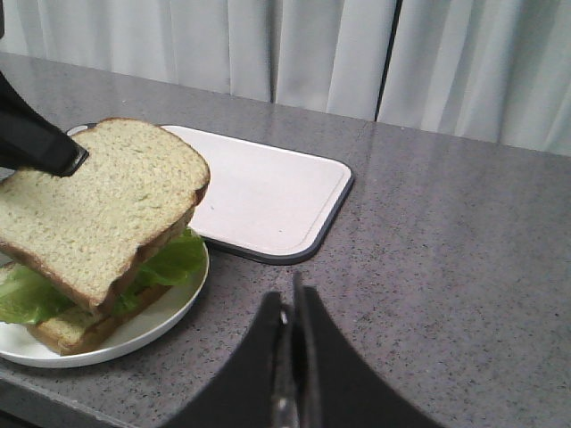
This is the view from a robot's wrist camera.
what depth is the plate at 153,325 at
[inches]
12.9
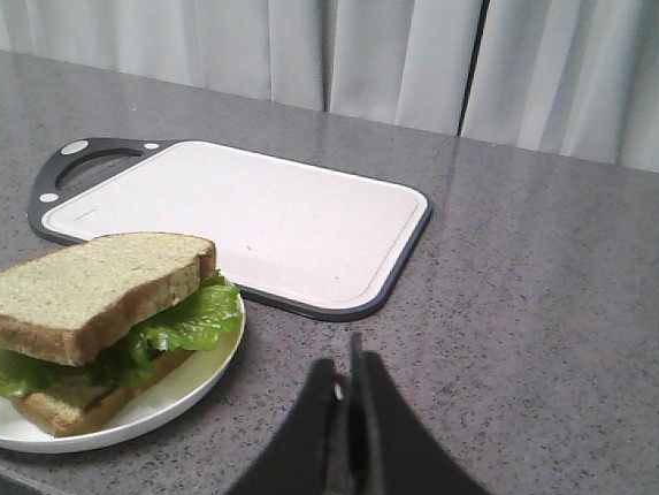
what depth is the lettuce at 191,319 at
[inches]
13.3
